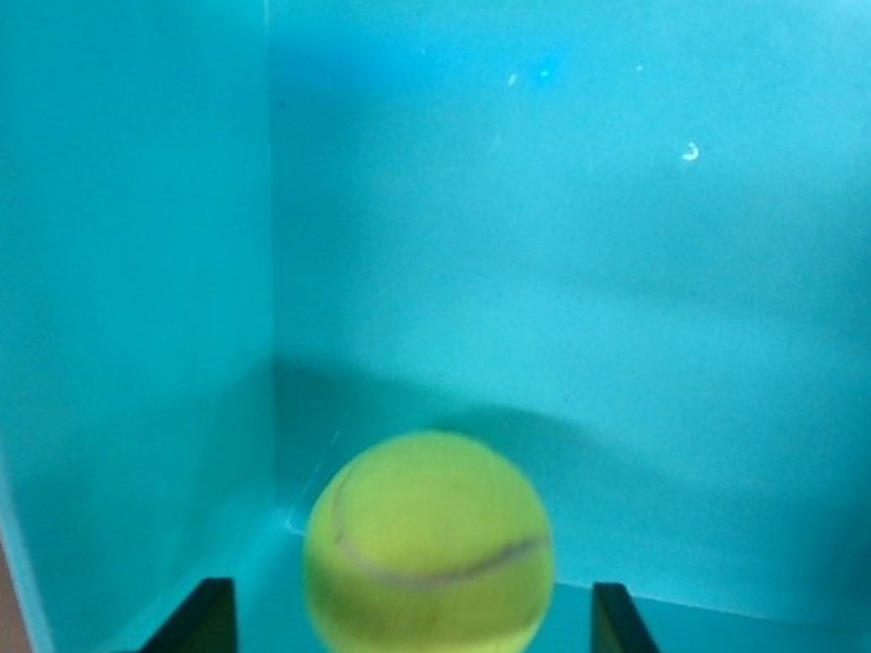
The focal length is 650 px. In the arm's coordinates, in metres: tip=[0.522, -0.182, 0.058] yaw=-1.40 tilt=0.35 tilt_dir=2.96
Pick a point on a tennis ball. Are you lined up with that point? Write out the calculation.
Tennis ball: pixel (429, 556)
Where the gripper would land: (418, 601)
Gap right in the image ≈ 0.002 m
Gap up in the image ≈ 0.011 m
Image right, in the arm's axes = (cos(yaw), sin(yaw)) = (cos(-1.40), sin(-1.40)) = (0.170, -0.985)
Image up, in the arm's axes = (-sin(yaw), cos(yaw)) = (0.985, 0.170)
Move = gap right × image right + gap up × image up = 0.002 × (0.170, -0.985) + 0.011 × (0.985, 0.170) = (0.011, 0.000) m
New position = tip + move = (0.522, -0.182) + (0.011, 0.000) = (0.533, -0.182) m
Length of the move = √(0.011² + 0.000²) = 0.011 m
Lined up (within 0.02 m)? 0.011 < 0.02, so yes
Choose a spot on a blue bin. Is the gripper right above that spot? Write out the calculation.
Blue bin: pixel (642, 228)
Where the gripper would land: (418, 601)
Gap right in the image ≈ 0.054 m
Gap up in the image ≈ 0.082 m
Image right, in the arm's axes = (cos(yaw), sin(yaw)) = (cos(-1.40), sin(-1.40)) = (0.170, -0.985)
Image up, in the arm's axes = (-sin(yaw), cos(yaw)) = (0.985, 0.170)
Move = gap right × image right + gap up × image up = 0.054 × (0.170, -0.985) + 0.082 × (0.985, 0.170) = (0.090, -0.039) m
New position = tip + move = (0.522, -0.182) + (0.090, -0.039) = (0.612, -0.221) m
Length of the move = √(0.090² + (-0.039)²) = 0.098 m
Lined up (within 0.02 m)? 0.098 ≥ 0.02, so no
